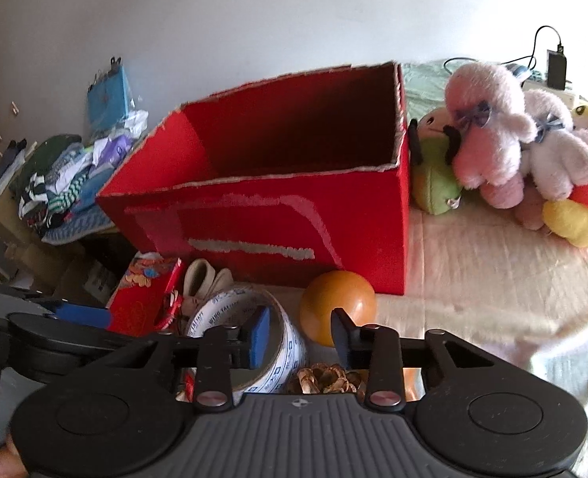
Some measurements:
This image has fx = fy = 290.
**Please estimate how far the tape roll at pixel <277, 356> lies from the spot at pixel <498, 224>. In cm, please.**
23

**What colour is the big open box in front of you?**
Dark red

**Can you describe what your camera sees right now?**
An open red box sits on a light-coloured surface, with a white roll, a round orange object and a few other small items in front of it. Plush toys are gathered at the right, and a pile of cloth or clothing lies at the left. Black gripper parts take up the bottom of the view.

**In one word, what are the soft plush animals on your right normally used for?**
Play

**Which one's further back, the point at pixel <478, 269> or the tape roll at pixel <277, 356>?**
point at pixel <478, 269>

